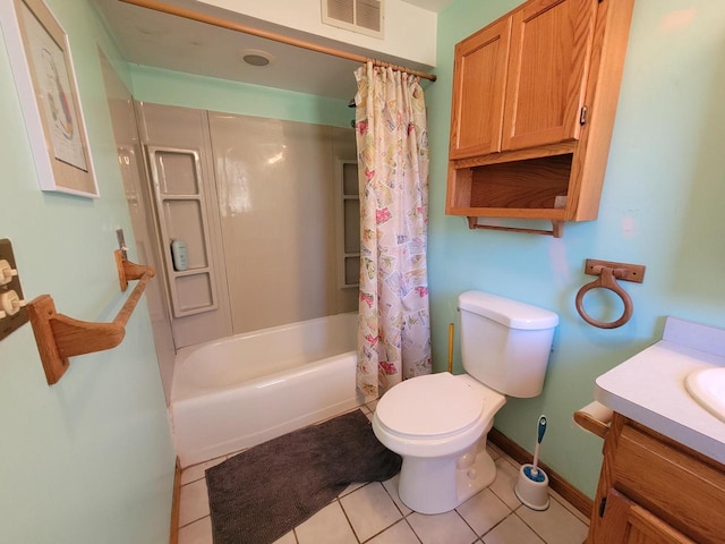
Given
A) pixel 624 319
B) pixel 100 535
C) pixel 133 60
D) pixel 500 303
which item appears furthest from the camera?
pixel 133 60

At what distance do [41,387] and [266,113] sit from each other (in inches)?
80.5

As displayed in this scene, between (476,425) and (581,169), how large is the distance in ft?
3.31

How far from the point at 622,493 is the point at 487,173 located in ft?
4.32

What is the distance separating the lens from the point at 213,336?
2135 mm

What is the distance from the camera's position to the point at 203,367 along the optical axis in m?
1.99

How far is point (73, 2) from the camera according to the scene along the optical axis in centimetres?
87

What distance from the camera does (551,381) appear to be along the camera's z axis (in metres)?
1.31

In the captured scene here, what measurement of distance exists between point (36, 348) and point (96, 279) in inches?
14.7

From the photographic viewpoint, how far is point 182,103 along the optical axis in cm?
184

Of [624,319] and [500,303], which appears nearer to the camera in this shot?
[624,319]

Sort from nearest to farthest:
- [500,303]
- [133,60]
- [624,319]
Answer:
[624,319]
[500,303]
[133,60]

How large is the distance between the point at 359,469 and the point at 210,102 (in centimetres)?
234

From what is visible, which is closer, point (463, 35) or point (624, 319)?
point (624, 319)

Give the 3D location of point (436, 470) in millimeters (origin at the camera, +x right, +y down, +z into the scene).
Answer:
(315, 844, 1247)

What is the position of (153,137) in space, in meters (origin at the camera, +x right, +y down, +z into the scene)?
(-1.27, -0.81, 1.78)

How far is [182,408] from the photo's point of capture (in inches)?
57.6

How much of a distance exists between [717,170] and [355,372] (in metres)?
1.78

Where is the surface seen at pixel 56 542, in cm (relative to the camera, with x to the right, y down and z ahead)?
(-47, 42, 45)

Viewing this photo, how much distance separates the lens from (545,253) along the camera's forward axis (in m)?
1.27

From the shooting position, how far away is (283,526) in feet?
4.05

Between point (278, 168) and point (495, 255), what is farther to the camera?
point (278, 168)

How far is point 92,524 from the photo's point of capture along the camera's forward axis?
1.90 feet
